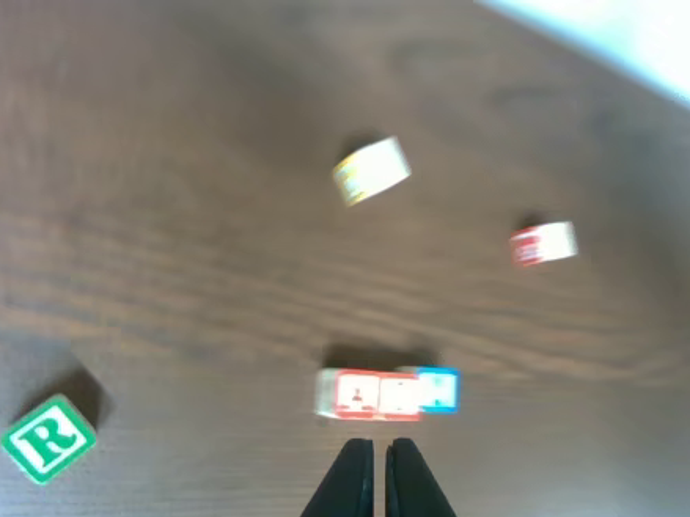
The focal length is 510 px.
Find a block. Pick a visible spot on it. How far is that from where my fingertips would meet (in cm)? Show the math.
Where the fingertips would meet: pixel (371, 464), depth ≈ 9.5 cm
Block: pixel (49, 439), depth ≈ 23.9 cm
Forward = object depth - fingertip depth = 23.9 - 9.5 = 14.4 cm
Right of the fingertips ≈ -15.4 cm
Down from the fingertips ≈ 4.0 cm
Total distance = √(forward² + right² + down²) = √(14.4² + (-15.4)² + 4.0²) = 21.5 cm
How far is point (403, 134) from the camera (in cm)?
40.4
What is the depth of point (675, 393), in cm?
53.7
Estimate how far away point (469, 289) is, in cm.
41.6
